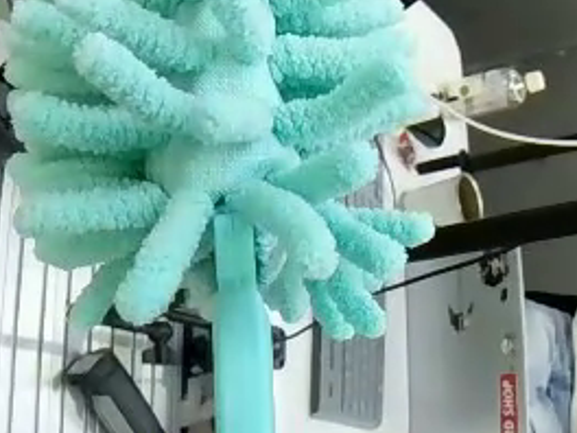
Estimate depth: the spot at pixel (156,372). I need it in m. Answer: Roughly 0.805 m.
I'd like the distance from the camera to the spot at pixel (505,36). I need it in m. Answer: Roughly 2.809 m.
Is the spot at pixel (431,276) more in the foreground than the spot at pixel (3,291)? Answer: Nope.
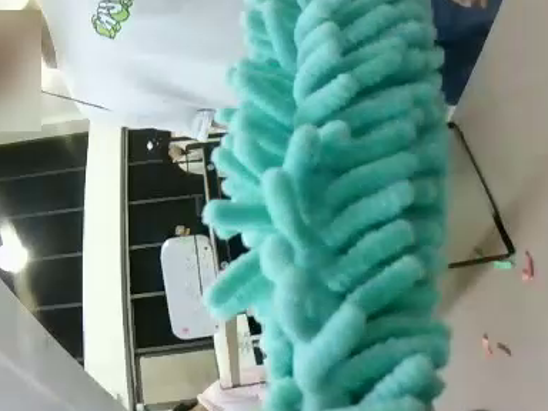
Estimate depth: the fluffy teal duster at (331,200). I need it in m. Answer: Roughly 0.113 m.
I'd like the distance from the camera to the spot at pixel (76,303). I need it in m. Answer: Roughly 6.010 m.
Is the spot at pixel (89,171) more in the foreground than the spot at pixel (70,403)? Answer: Nope.
